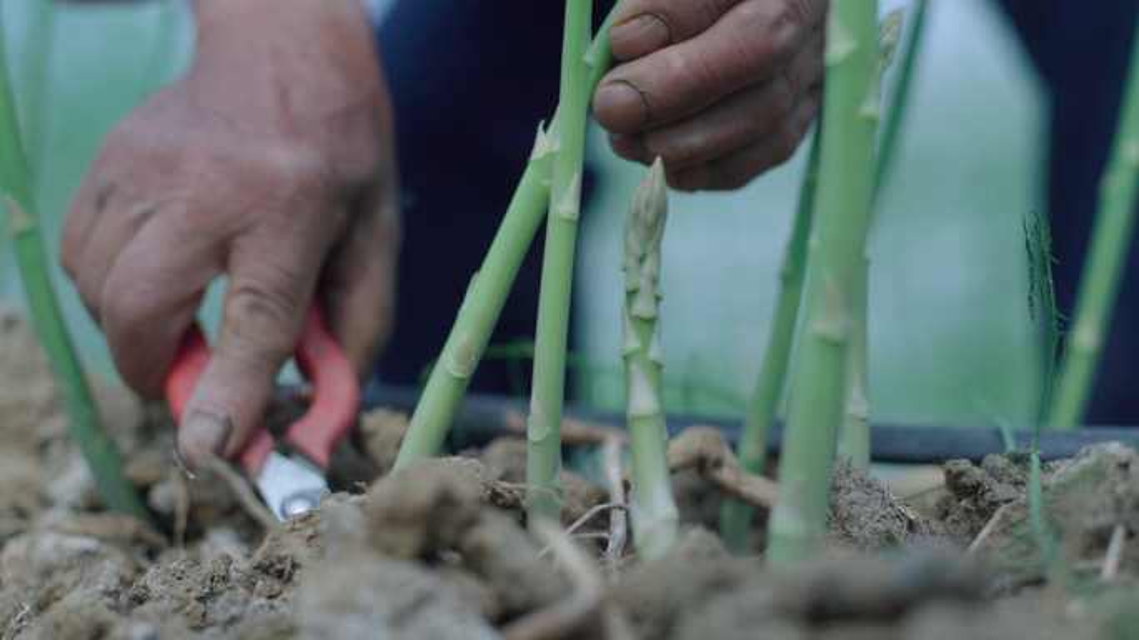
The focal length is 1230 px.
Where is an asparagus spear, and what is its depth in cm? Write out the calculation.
Location: (773, 360)
Edges: (733, 550), (820, 137)
Size in pixels = sqrt((820 - 733)**2 + (550 - 137)**2) = 422 px
True size ~ 17.2 cm
Distance from the camera = focal length * true size / size in pixels = 1230 * 17.2 / 422 = 50.1 cm
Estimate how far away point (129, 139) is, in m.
0.522
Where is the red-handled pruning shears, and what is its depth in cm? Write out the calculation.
Location: (300, 435)
Edges: (197, 325), (327, 489)
Size in pixels = sqrt((327 - 197)**2 + (489 - 325)**2) = 209 px
True size ~ 8.6 cm
Distance from the camera = focal length * true size / size in pixels = 1230 * 8.6 / 209 = 50.6 cm
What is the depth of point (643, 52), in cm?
42.3
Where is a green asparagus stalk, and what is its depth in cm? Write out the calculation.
Location: (861, 292)
Edges: (851, 462), (891, 12)
Size in pixels = sqrt((891 - 851)**2 + (462 - 12)**2) = 452 px
True size ~ 15.7 cm
Distance from the camera = focal length * true size / size in pixels = 1230 * 15.7 / 452 = 42.7 cm
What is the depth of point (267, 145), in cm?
52.3
